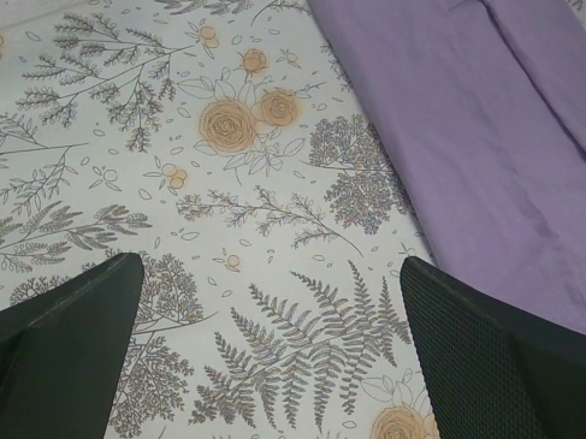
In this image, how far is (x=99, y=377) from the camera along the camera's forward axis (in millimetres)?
114

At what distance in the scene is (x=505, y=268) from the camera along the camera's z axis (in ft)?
1.199

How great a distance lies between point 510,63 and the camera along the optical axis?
1.357 feet

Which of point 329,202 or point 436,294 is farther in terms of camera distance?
point 329,202

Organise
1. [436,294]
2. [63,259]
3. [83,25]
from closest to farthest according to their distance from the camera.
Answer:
[436,294]
[63,259]
[83,25]

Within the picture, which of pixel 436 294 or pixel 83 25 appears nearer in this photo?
pixel 436 294

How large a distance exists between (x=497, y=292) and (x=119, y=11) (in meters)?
0.339

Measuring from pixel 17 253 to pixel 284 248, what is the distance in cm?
16.2

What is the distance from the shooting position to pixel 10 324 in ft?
0.283

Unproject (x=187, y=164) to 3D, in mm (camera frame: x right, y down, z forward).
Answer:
(-70, -36, 308)

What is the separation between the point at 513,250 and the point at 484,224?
3.1 cm

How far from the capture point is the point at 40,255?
0.269m

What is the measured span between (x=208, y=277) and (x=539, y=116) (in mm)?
315

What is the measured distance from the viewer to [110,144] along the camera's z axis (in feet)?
0.966

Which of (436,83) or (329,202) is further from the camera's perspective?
(436,83)

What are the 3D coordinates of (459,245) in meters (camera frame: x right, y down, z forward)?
(0.122, 0.019, 0.353)

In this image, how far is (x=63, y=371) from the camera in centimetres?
9.5

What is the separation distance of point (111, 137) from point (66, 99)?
3.7 centimetres

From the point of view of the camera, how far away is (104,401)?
0.119m

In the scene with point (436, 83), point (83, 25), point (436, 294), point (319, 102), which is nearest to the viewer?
point (436, 294)

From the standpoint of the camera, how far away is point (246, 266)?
1.004 feet

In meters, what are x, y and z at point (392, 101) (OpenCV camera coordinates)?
(0.075, -0.089, 0.356)

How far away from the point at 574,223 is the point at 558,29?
0.181 meters
